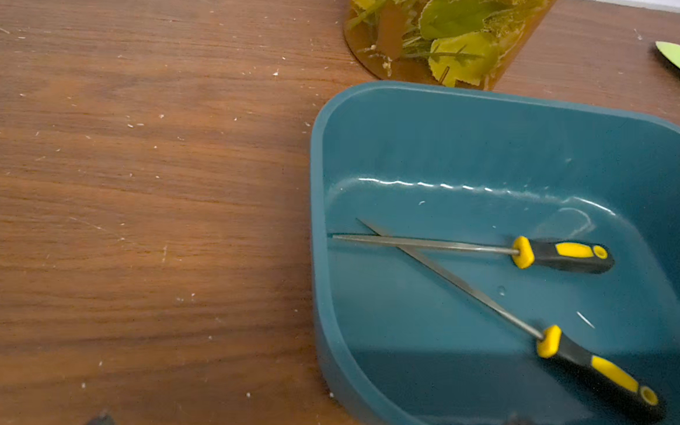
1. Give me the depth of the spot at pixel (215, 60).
Around 291 mm
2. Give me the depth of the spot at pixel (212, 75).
Around 281 mm
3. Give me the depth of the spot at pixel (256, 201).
Around 233 mm
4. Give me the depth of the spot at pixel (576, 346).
Around 222 mm
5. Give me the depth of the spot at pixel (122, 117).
Around 243 mm
